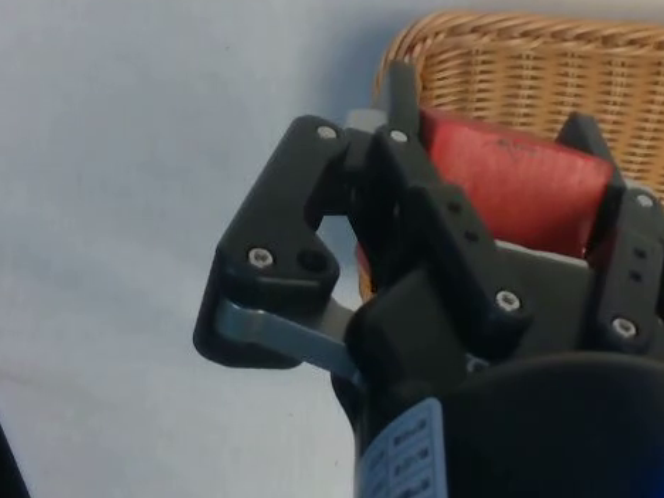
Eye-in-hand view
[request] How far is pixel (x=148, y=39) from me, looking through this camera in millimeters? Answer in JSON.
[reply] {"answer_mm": 442}
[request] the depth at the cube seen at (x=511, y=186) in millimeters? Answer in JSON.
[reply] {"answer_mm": 192}
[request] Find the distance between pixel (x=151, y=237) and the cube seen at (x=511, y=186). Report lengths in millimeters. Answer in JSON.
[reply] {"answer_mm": 366}
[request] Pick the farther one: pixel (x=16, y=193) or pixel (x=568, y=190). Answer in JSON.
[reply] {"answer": "pixel (x=16, y=193)"}
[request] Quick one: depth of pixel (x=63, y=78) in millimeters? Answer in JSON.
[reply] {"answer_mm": 457}
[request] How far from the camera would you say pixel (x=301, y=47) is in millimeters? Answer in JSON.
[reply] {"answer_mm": 445}
